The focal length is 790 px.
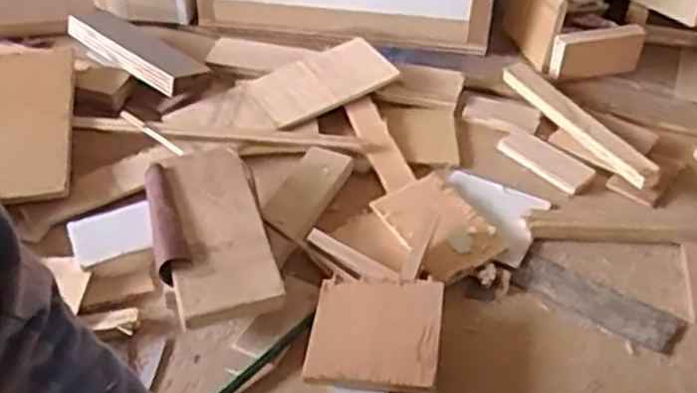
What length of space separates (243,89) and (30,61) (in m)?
0.200

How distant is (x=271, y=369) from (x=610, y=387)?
218mm

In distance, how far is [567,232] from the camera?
1.956 feet

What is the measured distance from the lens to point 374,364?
0.483 metres

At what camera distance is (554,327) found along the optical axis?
0.541m

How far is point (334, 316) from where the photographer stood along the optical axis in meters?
0.518

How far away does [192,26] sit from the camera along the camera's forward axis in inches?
32.29

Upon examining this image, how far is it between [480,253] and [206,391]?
21.9 cm

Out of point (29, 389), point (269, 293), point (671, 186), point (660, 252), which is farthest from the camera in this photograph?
point (671, 186)

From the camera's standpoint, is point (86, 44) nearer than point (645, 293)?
No

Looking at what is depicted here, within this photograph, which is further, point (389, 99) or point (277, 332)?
point (389, 99)

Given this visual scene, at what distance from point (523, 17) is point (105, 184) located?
0.421 m

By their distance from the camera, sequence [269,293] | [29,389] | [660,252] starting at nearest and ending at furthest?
[29,389] → [269,293] → [660,252]

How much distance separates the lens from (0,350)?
34.1cm

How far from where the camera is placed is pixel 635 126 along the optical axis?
69.9 cm

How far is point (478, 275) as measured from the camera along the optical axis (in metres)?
0.569

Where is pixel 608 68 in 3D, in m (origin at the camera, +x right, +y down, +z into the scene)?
(0.241, -0.118, 0.753)

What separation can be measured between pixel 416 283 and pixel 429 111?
0.747 feet

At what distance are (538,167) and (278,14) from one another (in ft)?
1.000

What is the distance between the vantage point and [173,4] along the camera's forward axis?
81.9 centimetres

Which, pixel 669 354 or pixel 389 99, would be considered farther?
pixel 389 99

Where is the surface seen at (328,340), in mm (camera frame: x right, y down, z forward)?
(-13, 92, 502)

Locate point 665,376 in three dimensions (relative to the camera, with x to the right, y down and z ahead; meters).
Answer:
(0.204, 0.116, 0.512)
